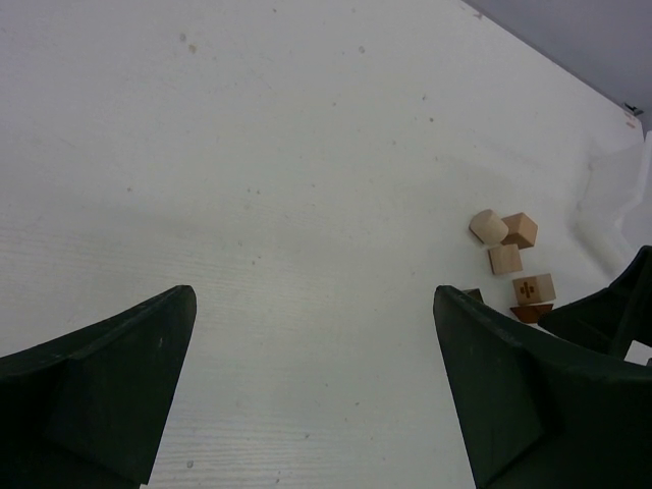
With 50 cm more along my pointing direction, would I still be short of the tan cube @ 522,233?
No

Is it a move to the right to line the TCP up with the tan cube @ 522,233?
Yes

